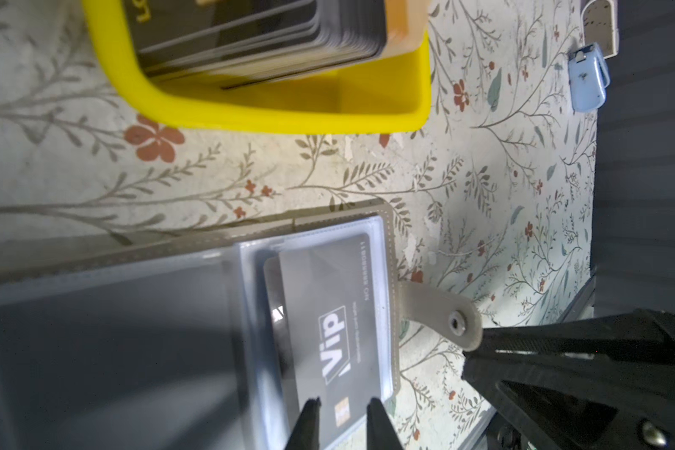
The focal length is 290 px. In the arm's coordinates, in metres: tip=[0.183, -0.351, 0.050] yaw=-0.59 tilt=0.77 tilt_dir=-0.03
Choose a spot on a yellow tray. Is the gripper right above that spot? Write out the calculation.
Yellow tray: pixel (374, 97)
Where the gripper would land: (297, 385)
Gap right in the image ≈ 0.028 m
Gap up in the image ≈ 0.106 m
Image right, in the arm's axes = (cos(yaw), sin(yaw)) = (cos(-0.59), sin(-0.59)) = (0.831, -0.556)
Image up, in the arm's axes = (-sin(yaw), cos(yaw)) = (0.556, 0.831)
Move = gap right · image right + gap up · image up = 0.028 · (0.831, -0.556) + 0.106 · (0.556, 0.831) = (0.082, 0.073) m
Target = tip + move = (0.183, -0.351) + (0.082, 0.073) = (0.265, -0.278) m
Length of the move = √(0.082² + 0.073²) = 0.110 m
Lined up (within 0.02 m)? 0.110 ≥ 0.02, so no
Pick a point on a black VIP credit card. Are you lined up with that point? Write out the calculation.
Black VIP credit card: pixel (329, 315)
Where the gripper would land: (297, 385)
Gap right in the image ≈ 0.016 m
Gap up in the image ≈ 0.024 m
Image right, in the arm's axes = (cos(yaw), sin(yaw)) = (cos(-0.59), sin(-0.59)) = (0.831, -0.556)
Image up, in the arm's axes = (-sin(yaw), cos(yaw)) = (0.556, 0.831)
Move = gap right · image right + gap up · image up = 0.016 · (0.831, -0.556) + 0.024 · (0.556, 0.831) = (0.027, 0.011) m
Target = tip + move = (0.183, -0.351) + (0.027, 0.011) = (0.210, -0.340) m
Length of the move = √(0.027² + 0.011²) = 0.029 m
Lined up (within 0.02 m)? 0.029 ≥ 0.02, so no
